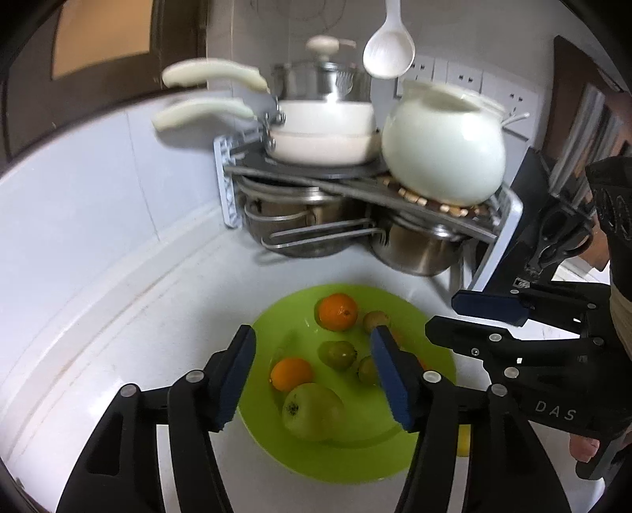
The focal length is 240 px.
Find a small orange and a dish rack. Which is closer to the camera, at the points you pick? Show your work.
Small orange: pixel (339, 309), depth ≈ 24.5 cm
Dish rack: pixel (494, 227), depth ≈ 21.6 cm
Depths: 21.6 < 24.5
Closer to the camera: dish rack
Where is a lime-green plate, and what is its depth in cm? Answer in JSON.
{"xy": [371, 448], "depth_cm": 16.1}
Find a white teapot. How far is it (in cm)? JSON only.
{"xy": [442, 136], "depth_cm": 18.1}
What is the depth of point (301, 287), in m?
0.32
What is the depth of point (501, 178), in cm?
19.8
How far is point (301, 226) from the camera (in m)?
0.31
